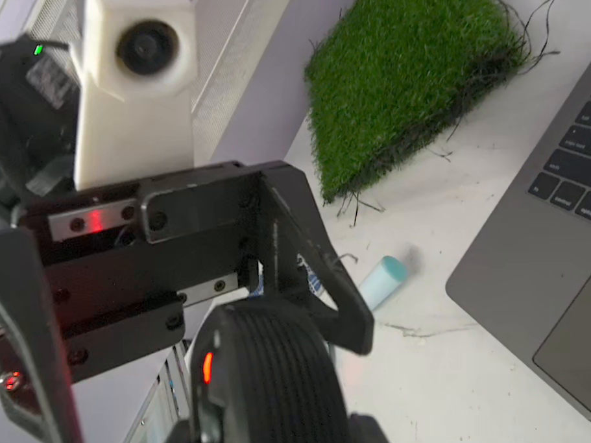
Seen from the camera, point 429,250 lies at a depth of 0.402 metres.
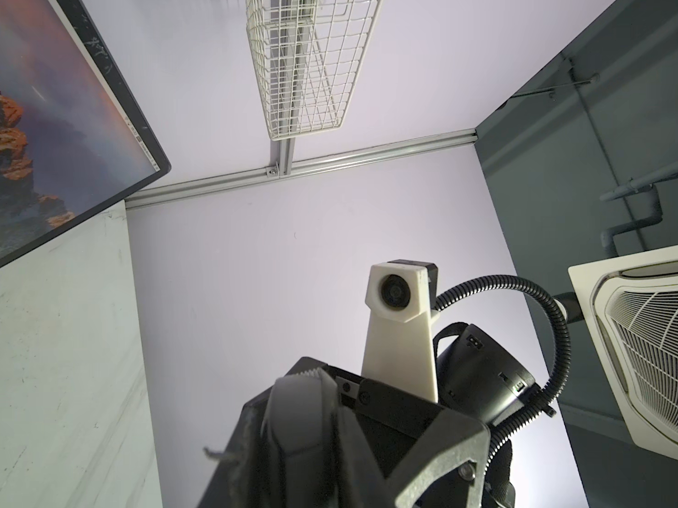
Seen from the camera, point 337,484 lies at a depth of 0.075 metres.
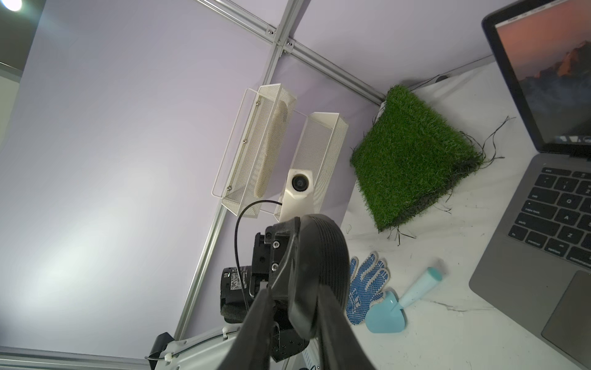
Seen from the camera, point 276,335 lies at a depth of 0.288 metres.
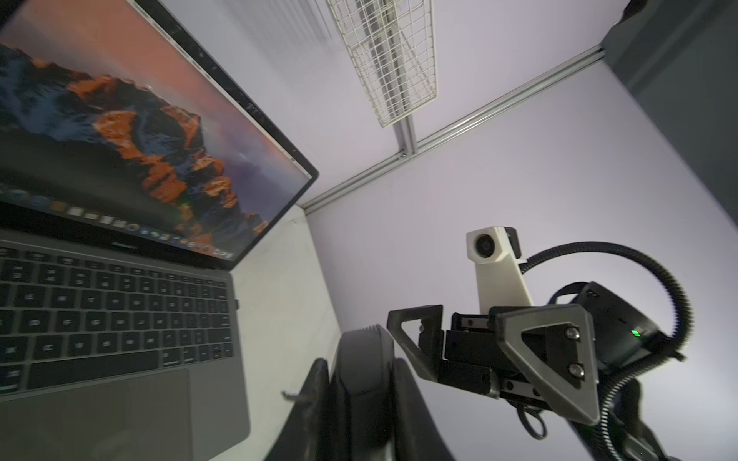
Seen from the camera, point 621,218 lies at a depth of 0.630 metres.
